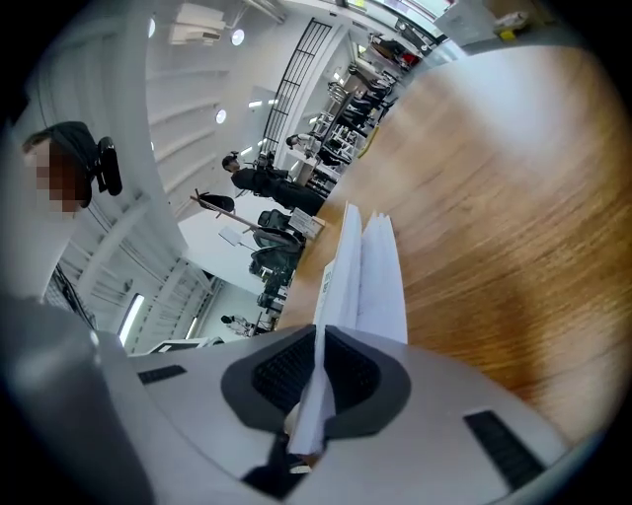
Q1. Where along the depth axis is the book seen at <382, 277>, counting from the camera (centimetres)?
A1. 15.5cm

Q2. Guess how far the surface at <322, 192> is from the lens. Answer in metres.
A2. 3.600m

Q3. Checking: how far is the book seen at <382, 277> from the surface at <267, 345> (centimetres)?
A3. 13.2cm

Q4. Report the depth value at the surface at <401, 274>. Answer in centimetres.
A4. 13.6cm

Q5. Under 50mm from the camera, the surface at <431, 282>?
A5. No

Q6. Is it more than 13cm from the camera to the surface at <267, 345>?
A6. No

